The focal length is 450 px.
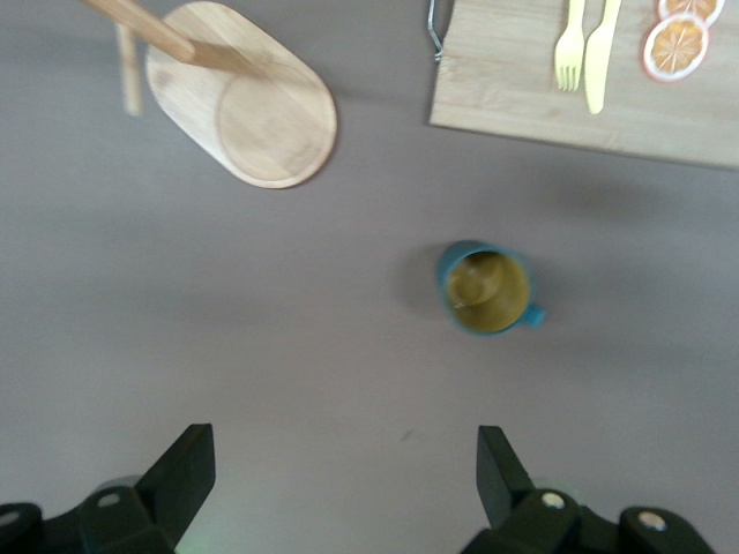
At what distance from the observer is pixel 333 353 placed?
1.744 feet

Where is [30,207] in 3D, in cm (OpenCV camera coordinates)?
(-40.1, -8.8, 51.9)

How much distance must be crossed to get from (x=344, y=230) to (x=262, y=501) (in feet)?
1.215

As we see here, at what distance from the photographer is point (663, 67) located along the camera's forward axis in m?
0.432

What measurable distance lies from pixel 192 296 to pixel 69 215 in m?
0.169

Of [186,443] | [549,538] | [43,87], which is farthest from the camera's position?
[43,87]

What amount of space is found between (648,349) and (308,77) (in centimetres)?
47.9

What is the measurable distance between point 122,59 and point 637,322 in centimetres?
63.7

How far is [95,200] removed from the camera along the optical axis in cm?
51.3

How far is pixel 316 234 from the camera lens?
504mm

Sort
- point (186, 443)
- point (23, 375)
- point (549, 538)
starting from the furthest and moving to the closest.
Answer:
point (23, 375) > point (186, 443) > point (549, 538)

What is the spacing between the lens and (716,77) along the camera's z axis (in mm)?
433

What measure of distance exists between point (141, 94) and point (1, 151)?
0.182 m

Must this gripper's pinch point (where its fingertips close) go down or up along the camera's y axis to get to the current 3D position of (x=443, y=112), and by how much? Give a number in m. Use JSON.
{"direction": "up", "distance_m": 0.235}

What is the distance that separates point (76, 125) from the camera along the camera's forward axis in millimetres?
497

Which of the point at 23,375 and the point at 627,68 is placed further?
the point at 23,375

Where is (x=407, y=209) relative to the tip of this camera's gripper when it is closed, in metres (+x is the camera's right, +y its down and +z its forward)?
(0.047, -0.142, 0.328)

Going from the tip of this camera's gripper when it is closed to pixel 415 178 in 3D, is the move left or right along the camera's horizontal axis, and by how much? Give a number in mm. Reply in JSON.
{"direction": "right", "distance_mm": 56}

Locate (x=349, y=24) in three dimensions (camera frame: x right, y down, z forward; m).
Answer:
(-0.025, -0.266, 0.459)

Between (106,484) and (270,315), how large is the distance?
33.5cm

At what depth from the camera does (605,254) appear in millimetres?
488

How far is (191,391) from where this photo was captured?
55.5cm

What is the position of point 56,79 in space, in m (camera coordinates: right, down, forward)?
(-0.349, -0.223, 0.488)

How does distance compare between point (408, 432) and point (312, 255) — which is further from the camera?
point (408, 432)

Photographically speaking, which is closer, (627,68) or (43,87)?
(627,68)

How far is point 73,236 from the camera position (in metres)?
0.523

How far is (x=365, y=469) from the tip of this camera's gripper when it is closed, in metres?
0.431
